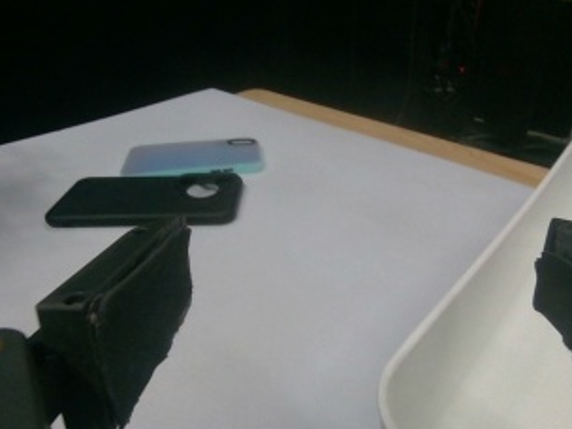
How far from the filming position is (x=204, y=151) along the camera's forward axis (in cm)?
46.6

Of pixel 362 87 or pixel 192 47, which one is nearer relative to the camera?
pixel 192 47

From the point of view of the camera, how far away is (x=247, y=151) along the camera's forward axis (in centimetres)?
45.9

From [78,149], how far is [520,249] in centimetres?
49.1

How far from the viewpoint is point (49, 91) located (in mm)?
1026

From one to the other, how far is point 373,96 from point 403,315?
57.79 inches

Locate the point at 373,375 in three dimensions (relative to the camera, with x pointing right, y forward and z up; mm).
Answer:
(49, 224, -90)

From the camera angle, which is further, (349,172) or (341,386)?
(349,172)

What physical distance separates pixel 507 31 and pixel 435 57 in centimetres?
31.1

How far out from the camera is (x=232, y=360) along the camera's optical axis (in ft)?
0.789

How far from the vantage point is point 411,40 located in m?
1.390

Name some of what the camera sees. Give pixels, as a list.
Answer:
- long white tray [476,320]

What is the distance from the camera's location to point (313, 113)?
2.095ft

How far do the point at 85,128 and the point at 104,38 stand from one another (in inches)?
26.01

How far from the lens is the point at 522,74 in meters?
1.526

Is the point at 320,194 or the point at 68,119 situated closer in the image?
the point at 320,194

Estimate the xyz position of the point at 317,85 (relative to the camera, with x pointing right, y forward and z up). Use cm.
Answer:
(13.0, 166.3, 52.5)

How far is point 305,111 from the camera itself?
25.60 inches
